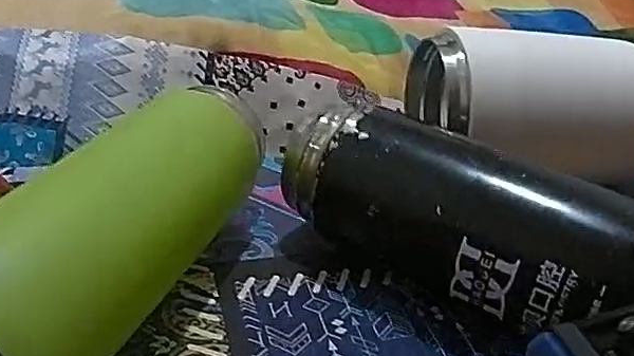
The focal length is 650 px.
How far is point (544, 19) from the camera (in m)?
0.789
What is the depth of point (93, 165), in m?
0.218
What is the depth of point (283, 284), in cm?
26.0
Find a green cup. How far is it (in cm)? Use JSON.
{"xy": [88, 235], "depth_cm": 19.2}
